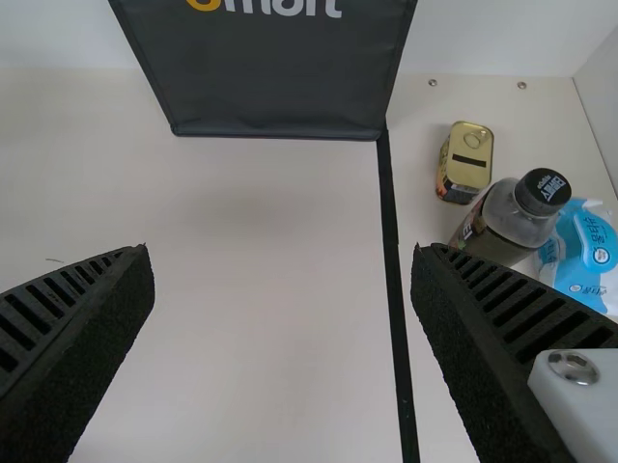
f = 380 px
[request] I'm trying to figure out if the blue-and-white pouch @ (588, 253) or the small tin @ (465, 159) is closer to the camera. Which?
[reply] blue-and-white pouch
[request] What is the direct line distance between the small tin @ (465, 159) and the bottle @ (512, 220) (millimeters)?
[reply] 153
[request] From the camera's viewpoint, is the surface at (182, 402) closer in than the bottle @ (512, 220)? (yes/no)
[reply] no
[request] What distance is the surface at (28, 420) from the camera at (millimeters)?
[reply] 62
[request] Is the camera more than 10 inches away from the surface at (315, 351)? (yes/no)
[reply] yes
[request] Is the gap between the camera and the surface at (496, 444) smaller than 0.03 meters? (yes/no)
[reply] no
